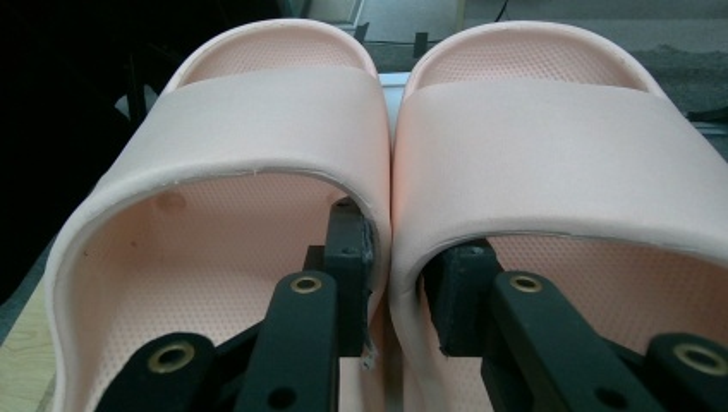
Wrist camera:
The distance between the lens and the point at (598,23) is 135 cm.
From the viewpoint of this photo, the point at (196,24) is 120 cm away.
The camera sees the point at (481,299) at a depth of 8 cm.
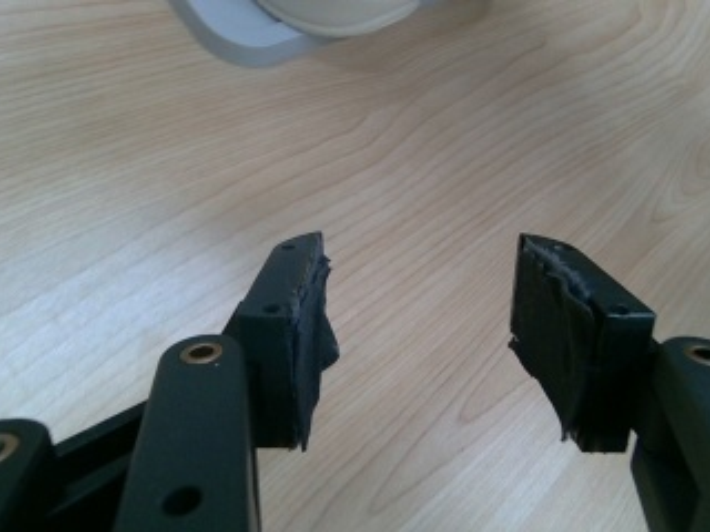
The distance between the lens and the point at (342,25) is 20 cm.
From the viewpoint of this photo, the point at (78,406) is 14 cm away.
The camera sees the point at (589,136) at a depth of 28 cm.
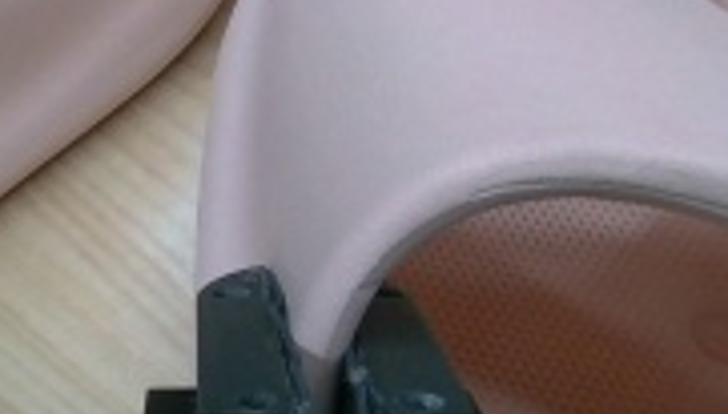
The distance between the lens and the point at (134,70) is 22 cm.
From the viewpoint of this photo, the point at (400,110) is 10 cm away.
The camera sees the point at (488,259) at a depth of 16 cm.
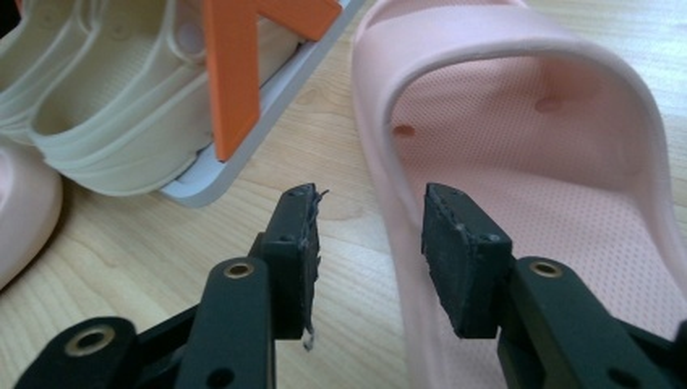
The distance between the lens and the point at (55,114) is 21 cm.
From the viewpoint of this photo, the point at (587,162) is 15 cm away.
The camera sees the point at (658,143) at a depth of 13 cm.
